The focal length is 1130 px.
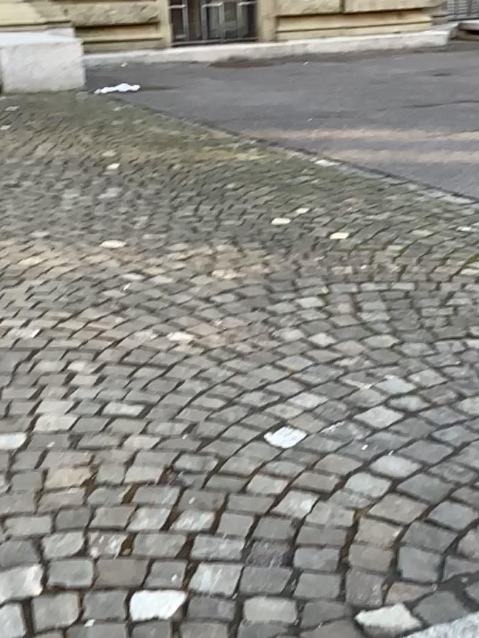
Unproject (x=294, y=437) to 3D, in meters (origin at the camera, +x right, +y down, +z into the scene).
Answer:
(0.13, 0.27, 2.61)

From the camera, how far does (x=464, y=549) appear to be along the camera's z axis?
6.96 ft

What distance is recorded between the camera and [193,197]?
4.93m

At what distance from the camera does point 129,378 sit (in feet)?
9.78

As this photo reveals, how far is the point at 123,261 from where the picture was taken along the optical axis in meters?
4.04

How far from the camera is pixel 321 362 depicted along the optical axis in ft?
10.0

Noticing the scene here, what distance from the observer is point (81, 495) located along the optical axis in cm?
237

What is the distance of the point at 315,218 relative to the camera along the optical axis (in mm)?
4547

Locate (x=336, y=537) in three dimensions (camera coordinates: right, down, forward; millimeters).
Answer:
(188, 422, 2177)

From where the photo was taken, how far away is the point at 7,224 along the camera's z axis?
4.59m

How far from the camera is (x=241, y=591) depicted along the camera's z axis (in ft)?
6.60
